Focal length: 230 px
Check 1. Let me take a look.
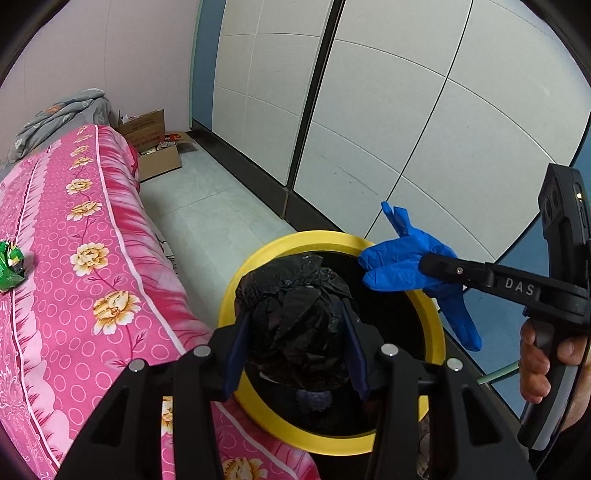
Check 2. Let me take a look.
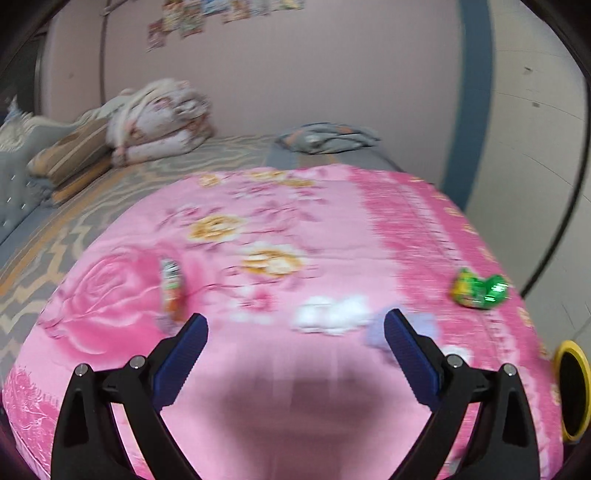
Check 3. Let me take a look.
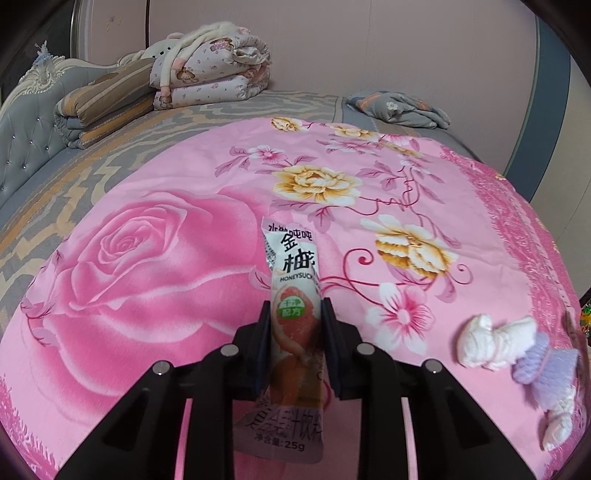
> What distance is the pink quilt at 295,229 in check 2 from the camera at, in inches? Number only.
15.7
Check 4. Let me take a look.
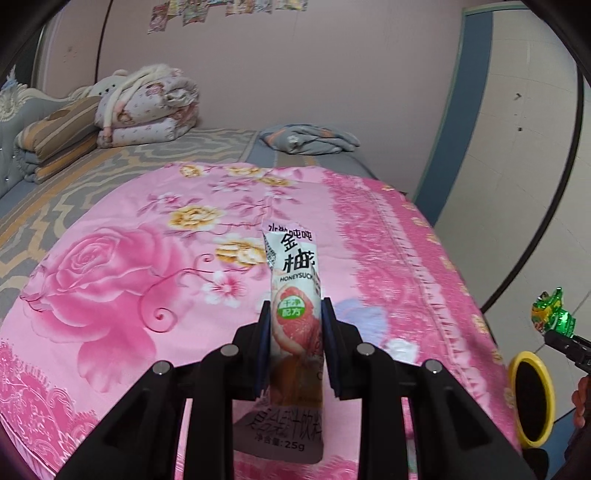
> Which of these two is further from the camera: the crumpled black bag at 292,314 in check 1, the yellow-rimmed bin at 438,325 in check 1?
yellow-rimmed bin
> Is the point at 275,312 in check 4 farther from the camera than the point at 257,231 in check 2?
No
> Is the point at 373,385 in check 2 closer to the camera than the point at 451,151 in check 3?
Yes
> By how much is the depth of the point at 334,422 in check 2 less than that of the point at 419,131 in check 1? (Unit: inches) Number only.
11.7
